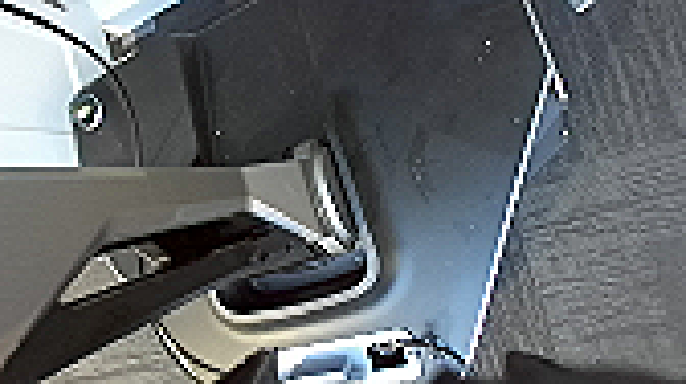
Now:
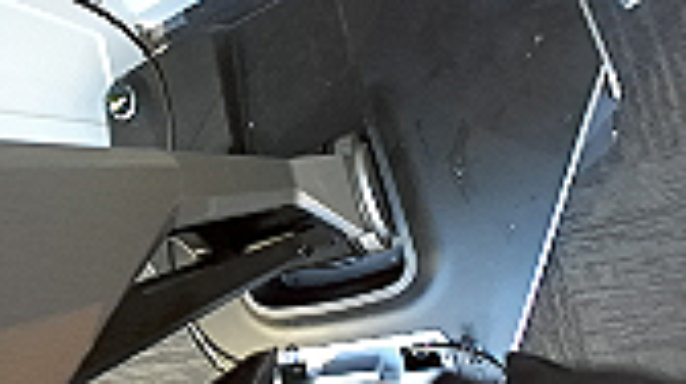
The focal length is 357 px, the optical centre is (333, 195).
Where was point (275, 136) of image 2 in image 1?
[242, 143]
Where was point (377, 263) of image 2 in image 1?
[340, 266]
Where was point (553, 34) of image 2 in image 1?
[502, 41]
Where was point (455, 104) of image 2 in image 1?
[412, 108]
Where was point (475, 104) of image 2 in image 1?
[431, 108]
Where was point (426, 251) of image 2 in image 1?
[388, 252]
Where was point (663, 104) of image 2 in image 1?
[617, 103]
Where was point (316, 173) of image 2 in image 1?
[271, 181]
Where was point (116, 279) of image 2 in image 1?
[39, 296]
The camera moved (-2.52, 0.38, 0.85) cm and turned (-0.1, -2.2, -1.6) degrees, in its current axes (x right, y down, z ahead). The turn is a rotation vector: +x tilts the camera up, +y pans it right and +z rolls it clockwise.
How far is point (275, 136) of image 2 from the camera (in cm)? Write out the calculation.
Match in image 1: (242, 143)
Lens distortion: small
Corrected for the turn = (242, 143) rotated by (0.1, 2.2, 1.6) degrees = (258, 141)
Shift in x = 258 - 275 = -17 px
Pixels from centre = 258 - 333 = -75 px
Depth = (focal length * move right - pixels from centre * move ahead) / shift = (357 * (-2.52) - (-75) * 0.85) / (-17) = (-899.64 - (-63.75)) / (-17) = -835.89 / (-17) = 49.2 cm
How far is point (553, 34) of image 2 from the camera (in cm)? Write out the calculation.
Match in image 1: (502, 41)
Lens distortion: small
Corrected for the turn = (502, 41) rotated by (0.1, 2.2, 1.6) degrees = (524, 42)
Shift in x = 524 - 553 = -29 px
Pixels from centre = 524 - 333 = 191 px
Depth = (focal length * move right - pixels from centre * move ahead) / shift = (357 * (-2.52) - 191 * 0.85) / (-29) = (-899.64 - 162.35) / (-29) = -1061.99 / (-29) = 36.6 cm
